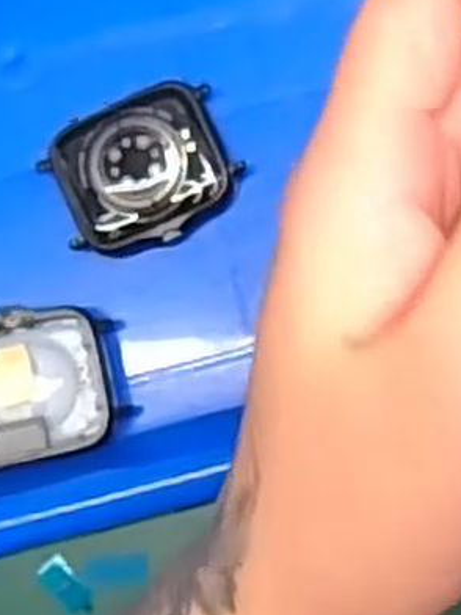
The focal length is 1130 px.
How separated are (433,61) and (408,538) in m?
0.080

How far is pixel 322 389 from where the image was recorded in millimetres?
184

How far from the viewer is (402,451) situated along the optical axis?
0.178 meters

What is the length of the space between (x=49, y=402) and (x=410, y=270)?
14.6cm

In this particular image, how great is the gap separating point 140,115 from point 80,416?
80 mm

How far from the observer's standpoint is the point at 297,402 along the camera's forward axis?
0.187 meters

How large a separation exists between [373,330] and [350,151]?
3.1cm

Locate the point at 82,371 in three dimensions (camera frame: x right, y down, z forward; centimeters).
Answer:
(-3.8, 1.7, 30.4)

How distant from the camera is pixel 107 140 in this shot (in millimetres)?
297

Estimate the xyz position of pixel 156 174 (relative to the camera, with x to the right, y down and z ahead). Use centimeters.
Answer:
(-1.9, -3.4, 29.4)

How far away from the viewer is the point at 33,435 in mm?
304

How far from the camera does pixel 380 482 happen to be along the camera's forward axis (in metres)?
0.180

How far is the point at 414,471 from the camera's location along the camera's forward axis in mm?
177

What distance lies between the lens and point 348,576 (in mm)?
187

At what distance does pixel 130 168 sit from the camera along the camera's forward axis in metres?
0.295

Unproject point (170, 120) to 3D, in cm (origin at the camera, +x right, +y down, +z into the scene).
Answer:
(-1.5, -4.9, 29.5)

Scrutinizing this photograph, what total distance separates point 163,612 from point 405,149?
0.308ft
